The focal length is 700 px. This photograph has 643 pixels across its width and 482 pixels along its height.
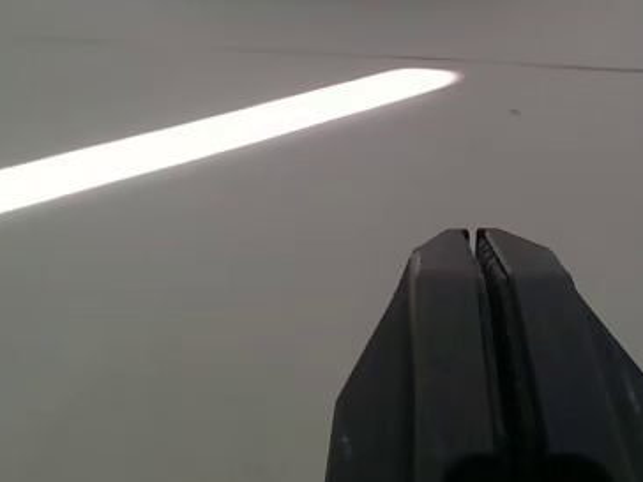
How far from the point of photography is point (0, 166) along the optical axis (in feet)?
0.726

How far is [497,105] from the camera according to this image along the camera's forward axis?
0.240m

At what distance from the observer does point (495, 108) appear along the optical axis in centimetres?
23.8

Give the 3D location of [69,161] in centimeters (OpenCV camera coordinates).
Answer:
(-7.6, -2.4, 22.1)

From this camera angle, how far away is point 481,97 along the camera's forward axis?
0.802ft

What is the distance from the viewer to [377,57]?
27.7 centimetres

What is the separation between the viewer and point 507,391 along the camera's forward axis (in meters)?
0.066

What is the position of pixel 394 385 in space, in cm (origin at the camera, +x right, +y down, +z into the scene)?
(0.7, 1.4, 6.8)

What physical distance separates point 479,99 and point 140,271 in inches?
5.20

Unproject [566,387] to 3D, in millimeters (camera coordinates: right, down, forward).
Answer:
(22, 13, 63)

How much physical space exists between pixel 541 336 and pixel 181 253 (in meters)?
0.129

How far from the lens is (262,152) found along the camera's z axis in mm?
221

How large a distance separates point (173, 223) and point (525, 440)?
0.476 ft

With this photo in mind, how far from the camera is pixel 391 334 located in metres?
0.075

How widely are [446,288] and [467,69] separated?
0.207 meters

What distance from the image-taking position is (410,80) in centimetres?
25.9
